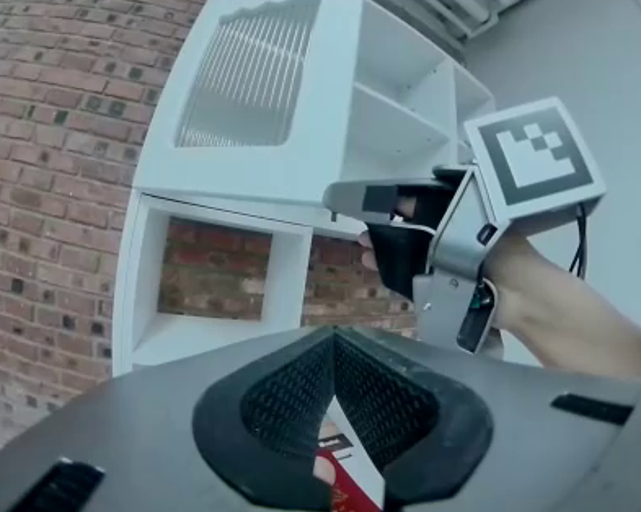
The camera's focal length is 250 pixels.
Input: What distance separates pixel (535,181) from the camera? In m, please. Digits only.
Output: 0.09
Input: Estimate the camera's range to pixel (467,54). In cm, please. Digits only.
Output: 108
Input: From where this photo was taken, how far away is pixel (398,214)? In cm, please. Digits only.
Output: 16
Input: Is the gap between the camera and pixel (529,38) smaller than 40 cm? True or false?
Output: false
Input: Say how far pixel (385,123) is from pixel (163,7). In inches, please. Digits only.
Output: 32
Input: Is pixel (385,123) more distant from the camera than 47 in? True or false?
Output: false
